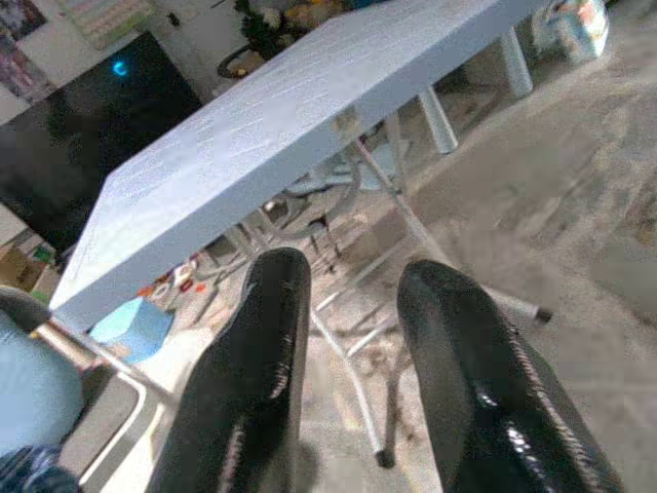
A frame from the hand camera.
Which is further off, the spot at pixel (393, 83) or the spot at pixel (315, 87)?
(a) the spot at pixel (315, 87)
(b) the spot at pixel (393, 83)
=> (a)
Work out how far the spot at pixel (339, 141) is from the spot at pixel (126, 429).
(a) 673 mm
(b) 171 mm
(c) 340 mm
(d) 86 mm
=> (a)
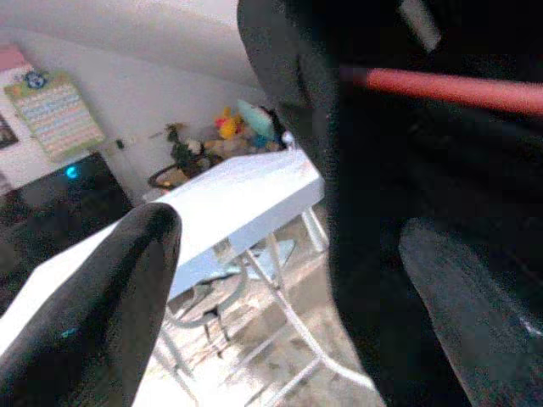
Which is further off, the spot at pixel (255, 381) or the spot at pixel (122, 234)?
(a) the spot at pixel (255, 381)
(b) the spot at pixel (122, 234)
=> (a)
Work out how far the spot at pixel (456, 358) is from the spot at pixel (528, 277).
(a) 23 mm
(b) 38 mm
=> (a)
